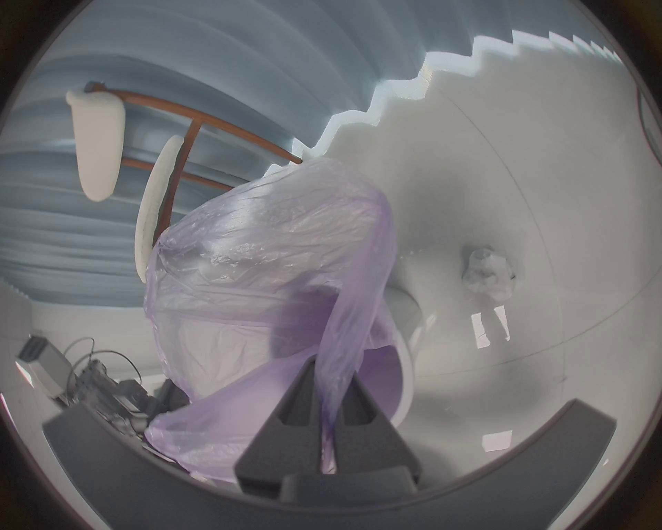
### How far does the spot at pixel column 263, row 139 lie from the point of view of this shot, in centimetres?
~48 cm

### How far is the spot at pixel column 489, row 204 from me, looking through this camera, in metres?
~0.28 m

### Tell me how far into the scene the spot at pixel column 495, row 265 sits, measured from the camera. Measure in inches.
~8 in

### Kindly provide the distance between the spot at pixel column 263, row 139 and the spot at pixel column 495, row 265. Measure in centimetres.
~67 cm

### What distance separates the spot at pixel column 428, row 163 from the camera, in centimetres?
~35 cm

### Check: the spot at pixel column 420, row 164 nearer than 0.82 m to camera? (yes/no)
Yes

